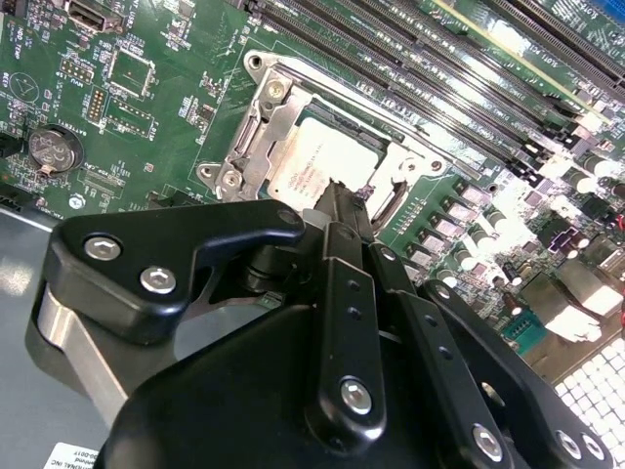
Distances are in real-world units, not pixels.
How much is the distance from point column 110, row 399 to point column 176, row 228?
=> 3.6 cm
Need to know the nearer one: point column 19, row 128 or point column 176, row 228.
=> point column 176, row 228
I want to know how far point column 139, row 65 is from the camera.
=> 16.2 cm
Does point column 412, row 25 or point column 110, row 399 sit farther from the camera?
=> point column 412, row 25
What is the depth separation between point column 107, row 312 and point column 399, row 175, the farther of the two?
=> 11.3 cm
